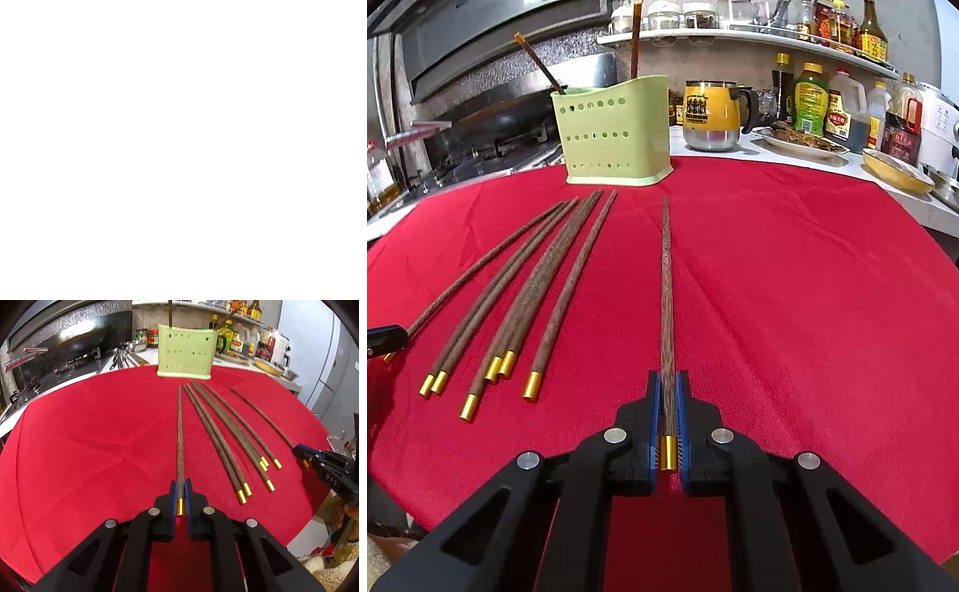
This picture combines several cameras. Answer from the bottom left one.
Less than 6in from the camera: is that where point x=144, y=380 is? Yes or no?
No
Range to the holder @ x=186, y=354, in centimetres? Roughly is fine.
26cm
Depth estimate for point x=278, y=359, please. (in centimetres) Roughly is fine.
60cm
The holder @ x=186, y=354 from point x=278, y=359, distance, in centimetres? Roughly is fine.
85cm
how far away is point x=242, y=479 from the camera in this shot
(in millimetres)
142mm
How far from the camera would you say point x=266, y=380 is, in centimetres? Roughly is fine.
40cm
